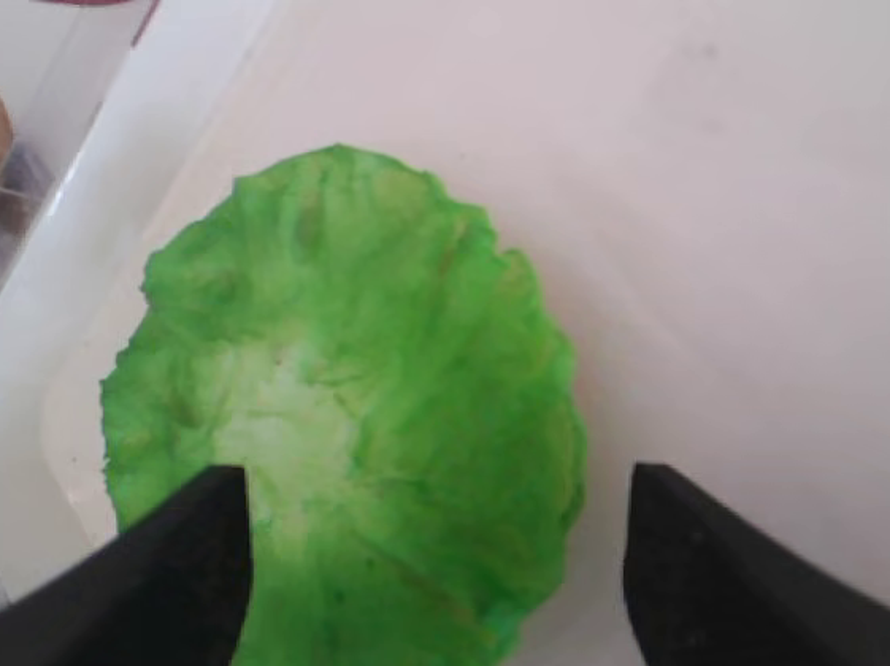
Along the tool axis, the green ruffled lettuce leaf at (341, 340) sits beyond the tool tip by 4.6 cm.
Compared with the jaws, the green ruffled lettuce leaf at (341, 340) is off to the left.
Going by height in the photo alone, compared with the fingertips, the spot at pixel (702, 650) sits lower.
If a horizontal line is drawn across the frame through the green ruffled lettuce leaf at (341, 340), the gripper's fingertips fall below it.
